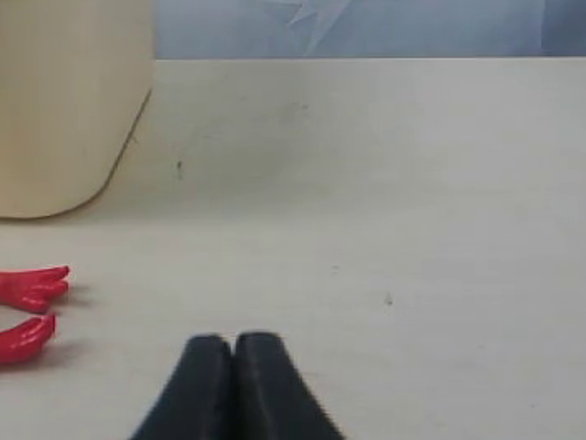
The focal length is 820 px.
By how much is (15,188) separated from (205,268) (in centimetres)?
12.2

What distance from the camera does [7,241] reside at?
1.529 ft

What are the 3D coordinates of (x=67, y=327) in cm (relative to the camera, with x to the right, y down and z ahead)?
(-11.3, 5.4, 40.6)

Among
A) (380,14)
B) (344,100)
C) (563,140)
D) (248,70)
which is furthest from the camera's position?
(380,14)

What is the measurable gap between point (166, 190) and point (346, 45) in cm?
34.1

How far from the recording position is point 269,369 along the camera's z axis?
0.341ft

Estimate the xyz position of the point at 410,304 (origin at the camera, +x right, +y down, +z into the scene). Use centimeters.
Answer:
(5.9, 4.3, 42.5)

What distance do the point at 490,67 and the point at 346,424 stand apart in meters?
0.401

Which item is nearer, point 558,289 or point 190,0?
point 558,289

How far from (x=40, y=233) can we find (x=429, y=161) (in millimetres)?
253

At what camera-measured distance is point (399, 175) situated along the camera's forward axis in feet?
1.744

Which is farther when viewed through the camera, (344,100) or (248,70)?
(248,70)

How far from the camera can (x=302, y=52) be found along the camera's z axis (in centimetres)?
79.8

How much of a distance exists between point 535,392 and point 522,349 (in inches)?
1.08

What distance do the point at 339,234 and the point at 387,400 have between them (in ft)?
0.415

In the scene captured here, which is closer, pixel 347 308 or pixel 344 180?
pixel 347 308

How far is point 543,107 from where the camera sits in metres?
0.613

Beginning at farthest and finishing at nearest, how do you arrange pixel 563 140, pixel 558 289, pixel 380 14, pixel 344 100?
pixel 380 14 → pixel 344 100 → pixel 563 140 → pixel 558 289

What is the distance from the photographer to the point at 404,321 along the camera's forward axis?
41.5 centimetres

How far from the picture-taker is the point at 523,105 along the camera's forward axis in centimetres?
61.5

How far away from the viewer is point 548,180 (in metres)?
0.529

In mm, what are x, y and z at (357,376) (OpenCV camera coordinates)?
(29, 71, 384)

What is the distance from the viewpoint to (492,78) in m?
0.654
